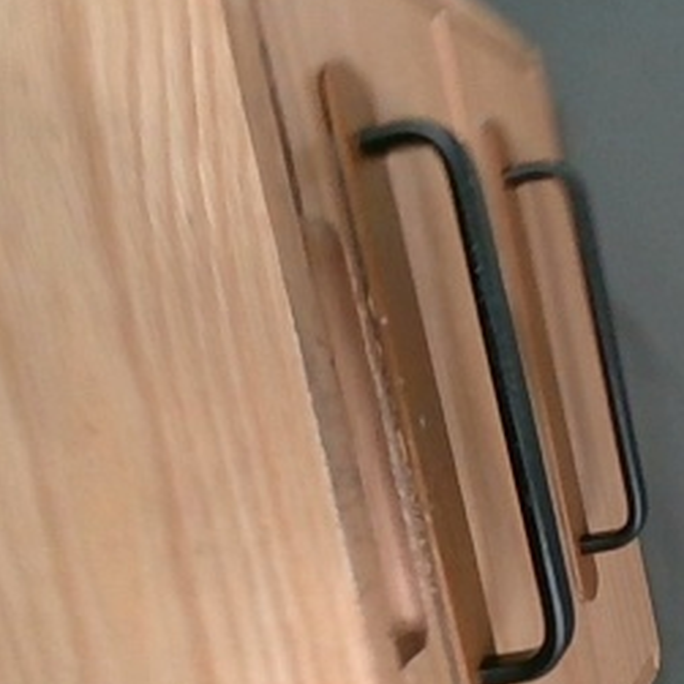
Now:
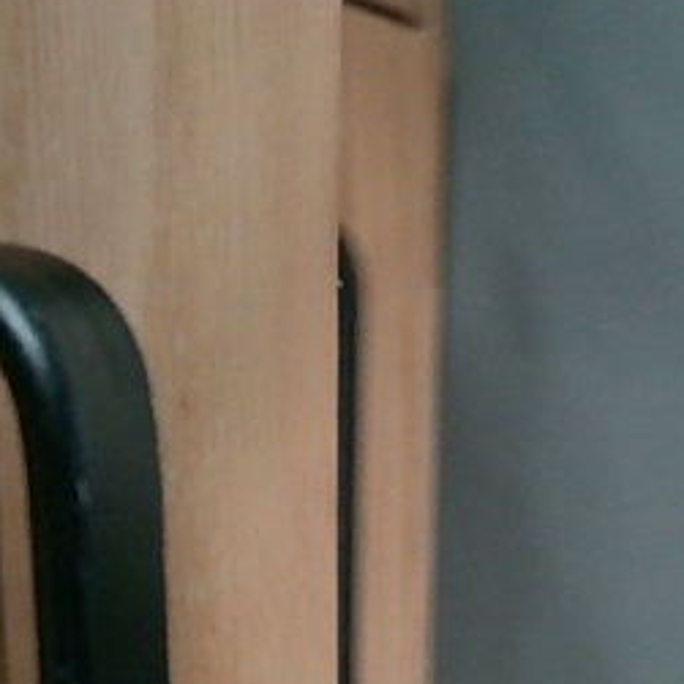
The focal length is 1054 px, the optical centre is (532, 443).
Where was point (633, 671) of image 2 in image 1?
out of view
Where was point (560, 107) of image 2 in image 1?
[623, 105]
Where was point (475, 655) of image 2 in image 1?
[658, 488]
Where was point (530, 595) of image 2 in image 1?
out of view
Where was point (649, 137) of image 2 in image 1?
out of view
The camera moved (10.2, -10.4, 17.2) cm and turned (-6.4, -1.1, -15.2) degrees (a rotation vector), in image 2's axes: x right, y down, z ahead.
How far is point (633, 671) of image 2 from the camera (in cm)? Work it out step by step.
In image 1: out of view, so can't triangulate
Depth ≈ 39.2 cm
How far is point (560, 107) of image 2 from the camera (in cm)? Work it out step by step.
In image 1: (623, 105)
Lens distortion: small
With the camera's turn undone = (623, 105) rotated by (6.4, 1.1, 15.2) degrees = (753, 11)
Disparity in x = 753 - 560 = 193 px
Pixels from centre = 753 - 532 = 221 px
Depth = (focal length · move right - pixels from centre · move ahead) / disparity = (1054 · 10.2 - 221 · 17.2) / 193 = (10750.8 - 3801.2) / 193 = 6949.6 / 193 = 36.0 cm
